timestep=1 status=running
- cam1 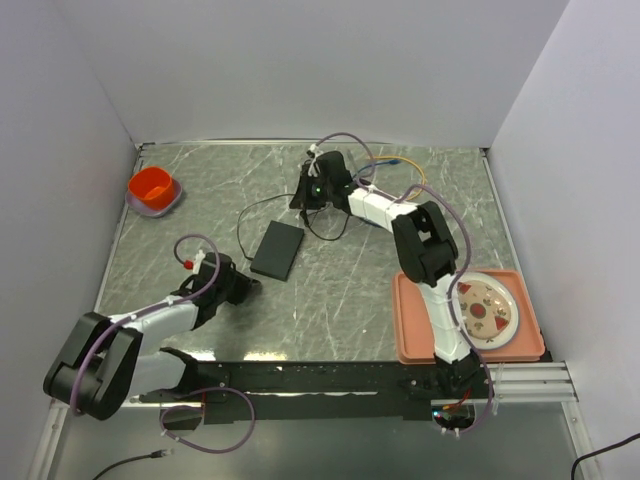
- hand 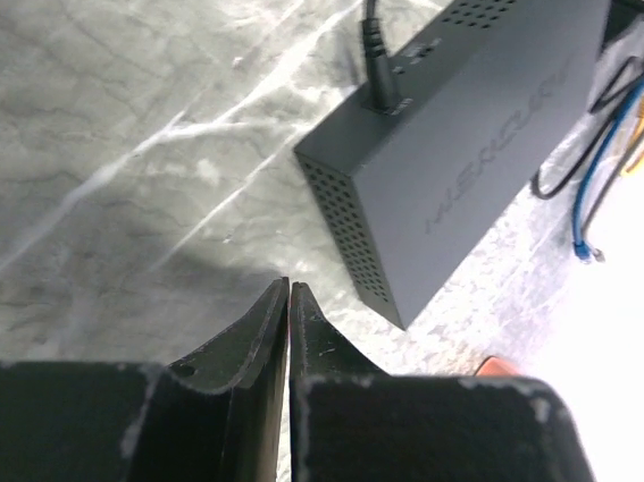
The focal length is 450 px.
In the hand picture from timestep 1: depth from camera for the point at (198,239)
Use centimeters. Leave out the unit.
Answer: 12.7
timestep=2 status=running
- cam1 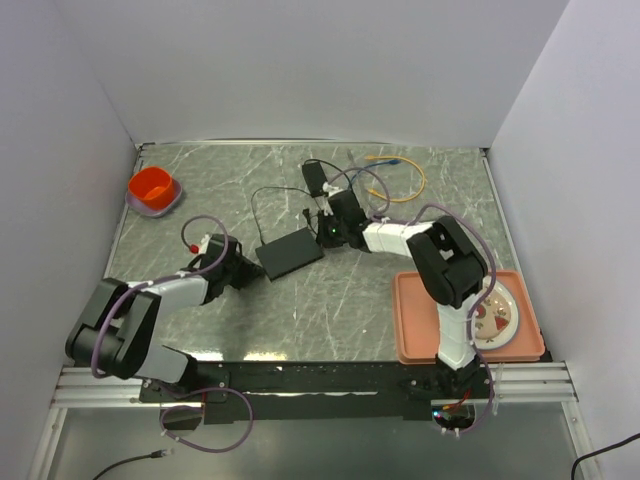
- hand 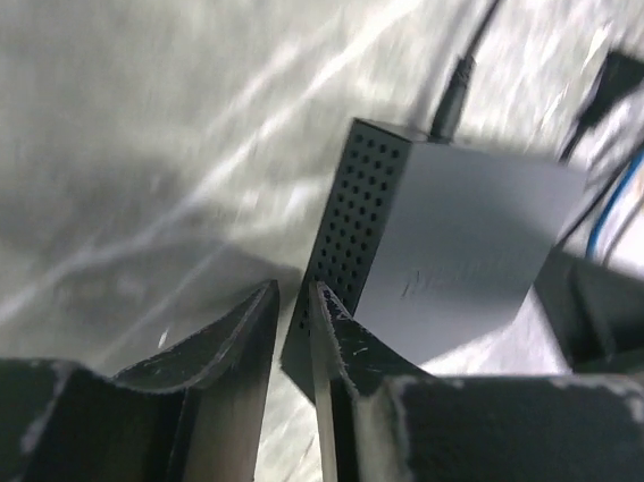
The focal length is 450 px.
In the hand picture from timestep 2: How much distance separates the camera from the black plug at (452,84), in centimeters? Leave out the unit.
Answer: 15.0
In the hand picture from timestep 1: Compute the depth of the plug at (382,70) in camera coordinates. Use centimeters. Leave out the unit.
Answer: 12.8
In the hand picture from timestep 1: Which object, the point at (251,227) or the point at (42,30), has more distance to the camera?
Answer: point at (251,227)
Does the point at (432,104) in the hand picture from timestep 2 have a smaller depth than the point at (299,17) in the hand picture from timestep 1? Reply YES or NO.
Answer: NO
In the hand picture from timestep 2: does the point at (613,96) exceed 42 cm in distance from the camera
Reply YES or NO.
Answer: NO
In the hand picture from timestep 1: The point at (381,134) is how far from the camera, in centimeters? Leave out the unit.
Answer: 13.1
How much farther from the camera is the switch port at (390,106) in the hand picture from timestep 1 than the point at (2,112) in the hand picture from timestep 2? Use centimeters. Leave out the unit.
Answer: 5.4
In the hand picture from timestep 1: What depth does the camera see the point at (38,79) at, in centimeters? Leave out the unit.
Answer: 8.2
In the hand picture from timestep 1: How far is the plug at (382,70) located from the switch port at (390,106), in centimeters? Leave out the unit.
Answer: 1.1
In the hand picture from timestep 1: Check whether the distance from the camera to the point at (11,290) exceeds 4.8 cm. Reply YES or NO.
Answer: YES
